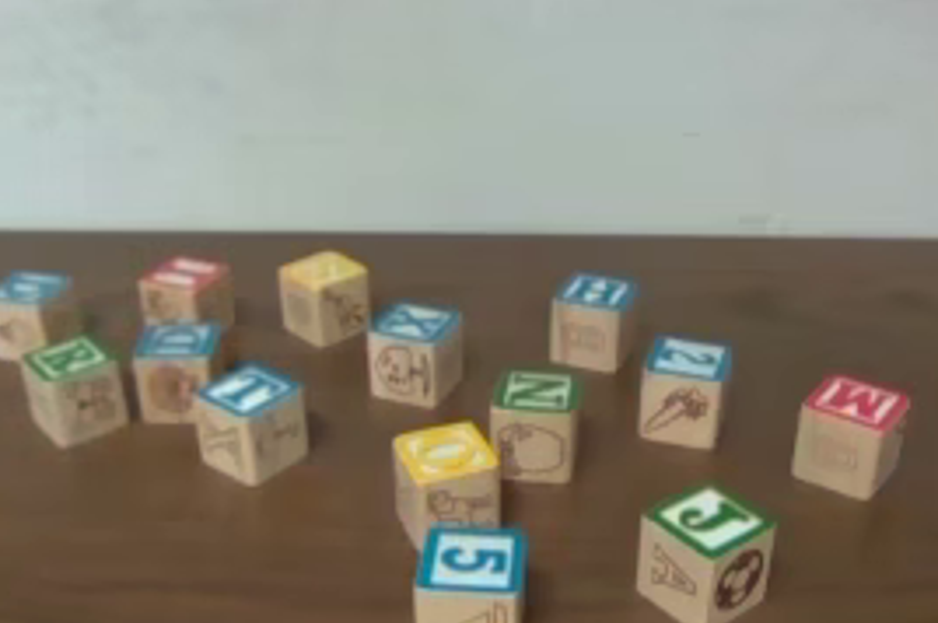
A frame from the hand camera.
Which side of the block at (470, 582) is the midpoint between the blue-lettered cube at (253, 425) and the block at (470, 582), left or right?
Left

If the photo were cut vertically halfway between the blue-lettered cube at (253, 425) and the block at (470, 582), would the blue-lettered cube at (253, 425) be on the right or left piece?
Left

Using top-left origin pixel coordinates, which of the blue-lettered cube at (253, 425) or the block at (470, 582) has the maximum vertical coordinate?
The block

